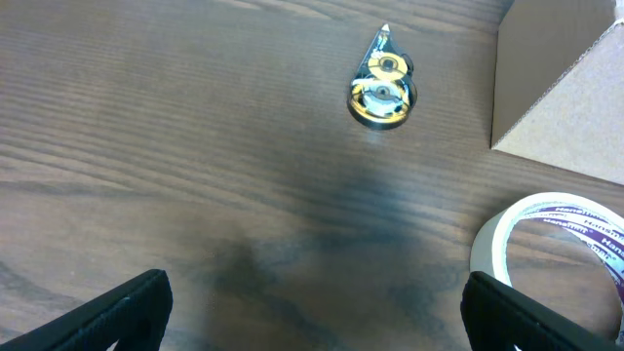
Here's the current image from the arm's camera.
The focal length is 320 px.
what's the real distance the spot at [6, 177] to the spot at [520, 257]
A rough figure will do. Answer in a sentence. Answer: distance from the spot at [6, 177] to the spot at [520, 257] is roughly 31 centimetres
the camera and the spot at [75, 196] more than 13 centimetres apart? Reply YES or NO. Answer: YES
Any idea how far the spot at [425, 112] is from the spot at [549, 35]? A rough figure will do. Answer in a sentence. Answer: The direct distance between the spot at [425, 112] and the spot at [549, 35] works out to 8 centimetres.
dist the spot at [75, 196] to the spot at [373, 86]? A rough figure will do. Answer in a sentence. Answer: The straight-line distance between the spot at [75, 196] and the spot at [373, 86] is 20 centimetres.
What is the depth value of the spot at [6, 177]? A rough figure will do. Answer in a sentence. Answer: The estimated depth of the spot at [6, 177] from the camera is 19 centimetres.
